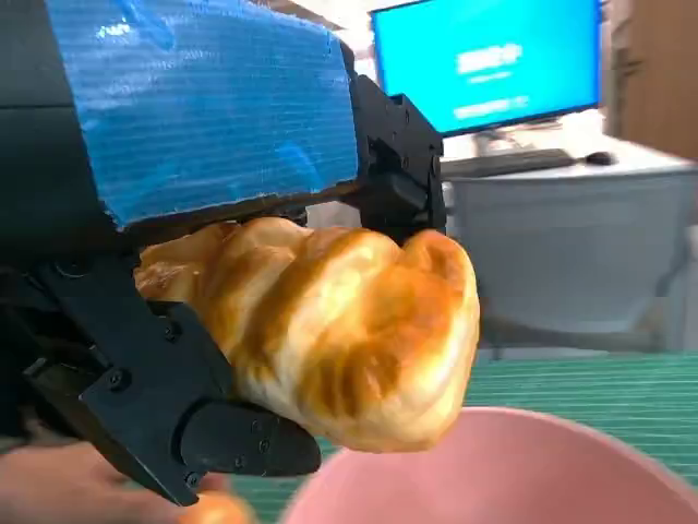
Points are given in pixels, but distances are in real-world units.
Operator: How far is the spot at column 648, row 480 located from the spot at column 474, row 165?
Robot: 103.4 cm
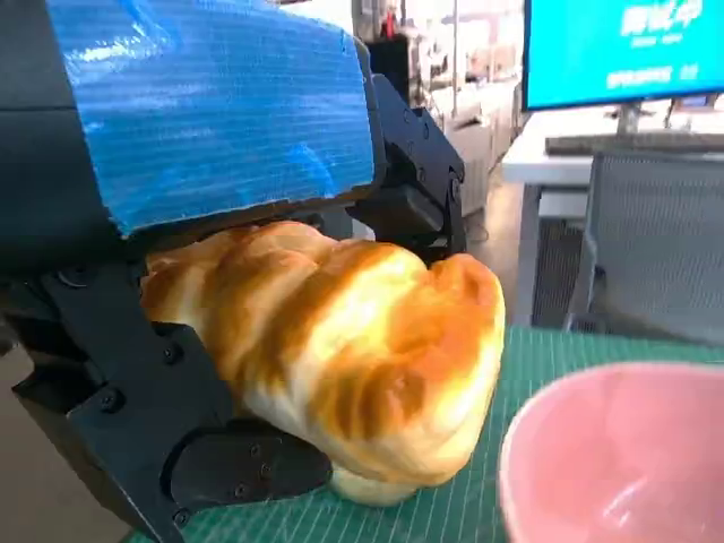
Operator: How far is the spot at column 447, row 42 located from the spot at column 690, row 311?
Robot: 288.2 cm
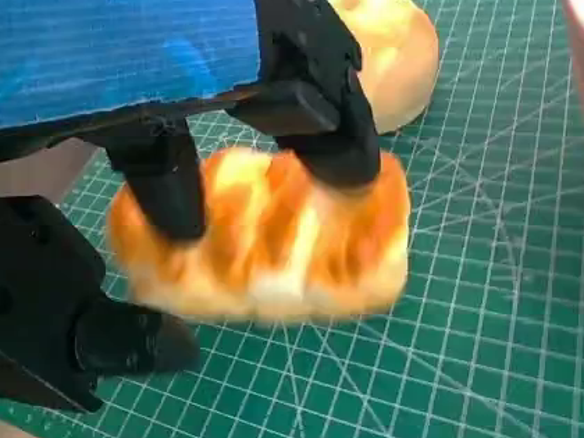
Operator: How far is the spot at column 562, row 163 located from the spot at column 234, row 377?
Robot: 15.2 cm
